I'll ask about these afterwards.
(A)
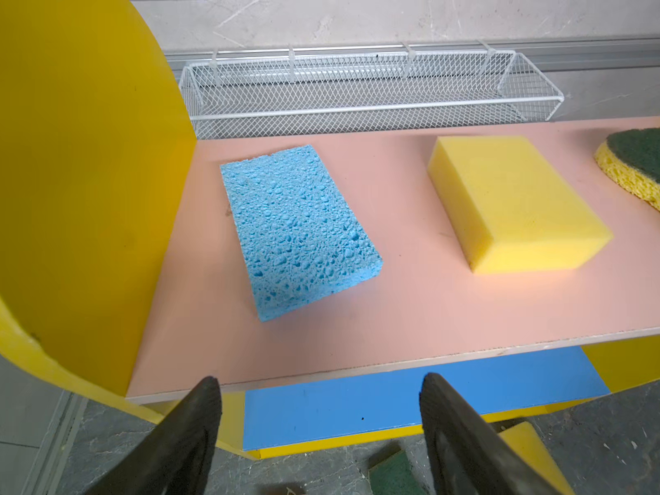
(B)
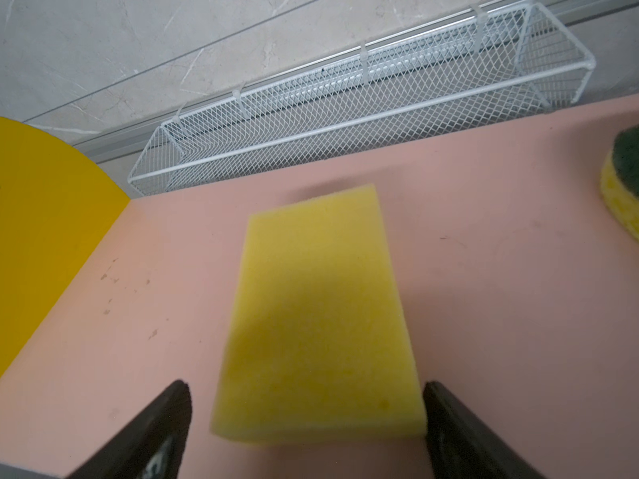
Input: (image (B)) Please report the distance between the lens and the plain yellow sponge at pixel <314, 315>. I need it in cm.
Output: Around 9.7 cm
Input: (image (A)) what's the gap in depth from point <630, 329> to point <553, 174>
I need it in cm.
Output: Around 2.8 cm
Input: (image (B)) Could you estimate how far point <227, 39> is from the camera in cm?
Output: Around 27.9 cm
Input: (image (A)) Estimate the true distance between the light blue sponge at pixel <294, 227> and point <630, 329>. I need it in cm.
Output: Around 19.6 cm
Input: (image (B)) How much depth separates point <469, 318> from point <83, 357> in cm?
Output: Around 4.3 cm
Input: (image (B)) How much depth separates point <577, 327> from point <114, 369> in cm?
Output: Around 4.4 cm
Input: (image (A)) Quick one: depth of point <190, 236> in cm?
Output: Around 18.2 cm
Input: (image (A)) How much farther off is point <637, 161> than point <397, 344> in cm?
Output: Around 6.7 cm
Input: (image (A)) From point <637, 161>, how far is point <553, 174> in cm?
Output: Around 9.1 cm
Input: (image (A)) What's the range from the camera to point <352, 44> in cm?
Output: Around 33.8 cm
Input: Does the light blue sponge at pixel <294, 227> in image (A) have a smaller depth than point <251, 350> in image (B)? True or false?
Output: False
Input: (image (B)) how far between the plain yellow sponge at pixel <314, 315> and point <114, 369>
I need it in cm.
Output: Around 12.9 cm
